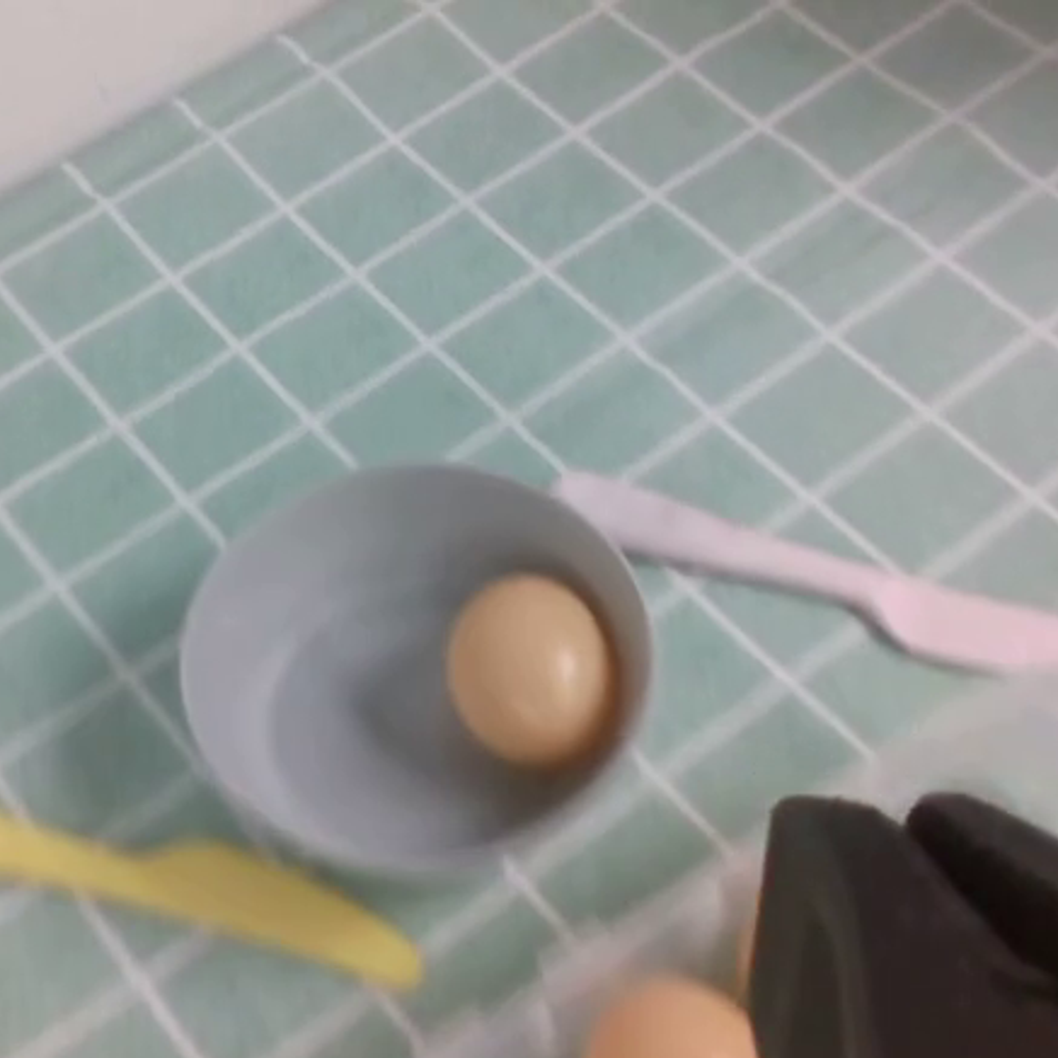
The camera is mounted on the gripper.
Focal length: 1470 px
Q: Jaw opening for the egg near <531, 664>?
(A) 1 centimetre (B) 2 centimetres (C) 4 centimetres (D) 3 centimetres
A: C
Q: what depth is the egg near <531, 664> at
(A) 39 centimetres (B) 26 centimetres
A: A
